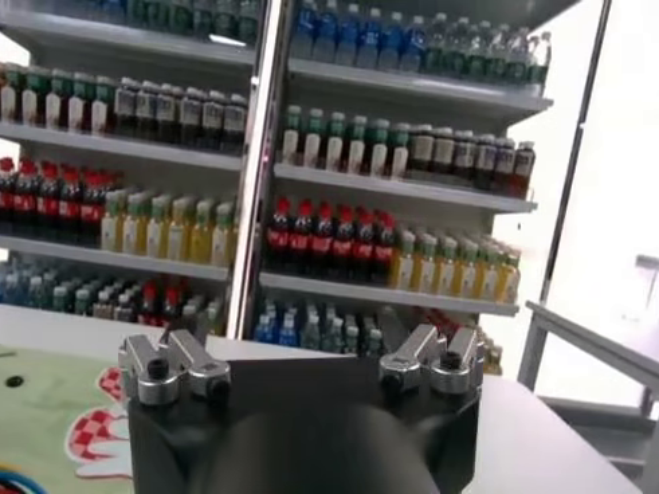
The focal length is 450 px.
The point at (x=15, y=238) has a depth from the camera of 1.4 m.
The point at (x=165, y=100) has a depth from the camera of 1.4 m.
The point at (x=359, y=26) has a depth from the camera of 1.5 m.
The point at (x=581, y=345) has a depth from the camera of 1.2 m.
The point at (x=50, y=262) has a depth from the camera of 1.6 m.
The point at (x=655, y=271) has a depth from the camera of 1.3 m.
